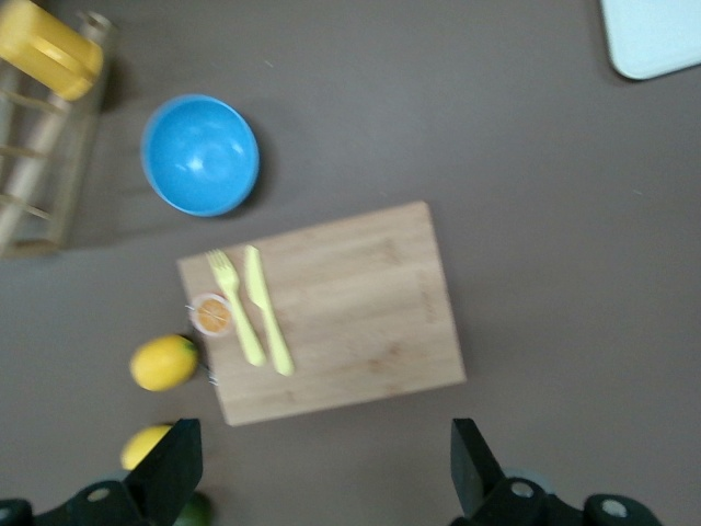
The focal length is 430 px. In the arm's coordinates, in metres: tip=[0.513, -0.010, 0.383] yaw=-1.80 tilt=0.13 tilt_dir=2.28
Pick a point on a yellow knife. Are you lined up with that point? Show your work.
Yellow knife: at (256, 287)
Going straight down, the gripper lands at: (368, 260)
Gap right in the image ≈ -0.145 m
Gap up in the image ≈ -0.036 m
Image right, in the arm's axes = (cos(yaw), sin(yaw)) = (cos(-1.80), sin(-1.80)) = (-0.227, -0.974)
Image up, in the arm's axes = (-sin(yaw), cos(yaw)) = (0.974, -0.227)
Move = gap right × image right + gap up × image up = -0.145 × (-0.227, -0.974) + (-0.036) × (0.974, -0.227) = (-0.002, 0.149) m
New position = tip + move = (0.513, -0.010) + (-0.002, 0.149) = (0.511, 0.139) m
Distance to move = √((-0.002)² + 0.149²) = 0.149 m
Lined up (within 0.02 m)? 0.149 ≥ 0.02, so no
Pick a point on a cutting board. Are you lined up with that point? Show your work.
Cutting board: at (356, 284)
Going straight down, the gripper lands at: (368, 260)
Gap right in the image ≈ -0.015 m
Gap up in the image ≈ -0.031 m
Image right, in the arm's axes = (cos(yaw), sin(yaw)) = (cos(-1.80), sin(-1.80)) = (-0.227, -0.974)
Image up, in the arm's axes = (-sin(yaw), cos(yaw)) = (0.974, -0.227)
Move = gap right × image right + gap up × image up = -0.015 × (-0.227, -0.974) + (-0.031) × (0.974, -0.227) = (-0.027, 0.022) m
New position = tip + move = (0.513, -0.010) + (-0.027, 0.022) = (0.486, 0.012) m
Distance to move = √((-0.027)² + 0.022²) = 0.035 m
Lined up (within 0.02 m)? 0.035 ≥ 0.02, so no
